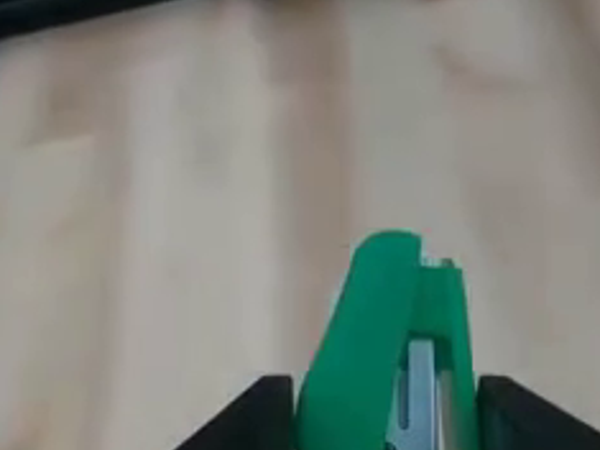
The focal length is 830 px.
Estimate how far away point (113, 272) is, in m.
0.37
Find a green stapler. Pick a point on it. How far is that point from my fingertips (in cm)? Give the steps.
Where the fingertips would meet: pixel (391, 411), depth ≈ 11.0 cm
Green stapler: pixel (384, 392), depth ≈ 9.9 cm
Ahead = object depth - fingertip depth = 9.9 - 11.0 = -1.1 cm
Right of the fingertips ≈ -0.2 cm
Down from the fingertips ≈ -0.4 cm
Straight-line distance = √(ahead² + right² + down²) = √((-1.1)² + (-0.2)² + (-0.4)²) = 1.2 cm
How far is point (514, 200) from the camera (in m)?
0.35
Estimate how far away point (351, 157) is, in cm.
38.2
